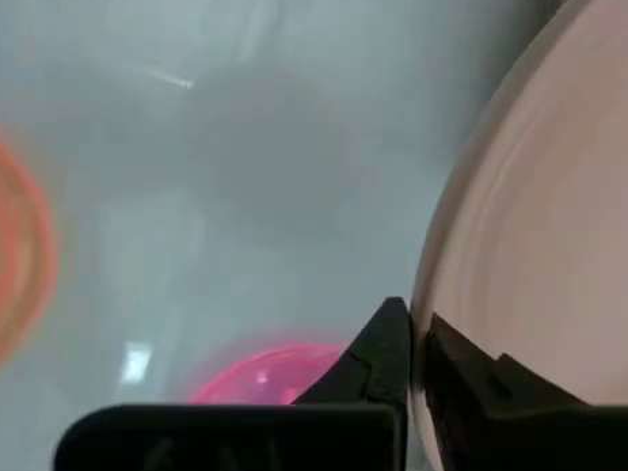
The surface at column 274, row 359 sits 11.8 inches from the camera.
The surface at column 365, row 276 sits 12.3 inches from the camera.
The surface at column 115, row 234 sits 9.5 inches from the camera.
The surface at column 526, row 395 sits 2.3 inches from the camera.
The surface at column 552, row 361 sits 5.0 inches from the camera.
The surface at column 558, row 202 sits 4.1 inches from the camera.
